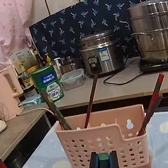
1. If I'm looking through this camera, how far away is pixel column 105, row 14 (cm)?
Close to 118.6cm.
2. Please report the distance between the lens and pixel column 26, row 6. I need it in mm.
Approximately 1314mm.
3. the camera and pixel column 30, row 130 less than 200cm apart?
Yes
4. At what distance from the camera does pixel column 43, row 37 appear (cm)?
I'd say 142.0cm.
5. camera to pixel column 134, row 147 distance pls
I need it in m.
Roughly 0.325m from the viewpoint.
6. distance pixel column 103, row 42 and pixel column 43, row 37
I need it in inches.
Just about 24.7in.
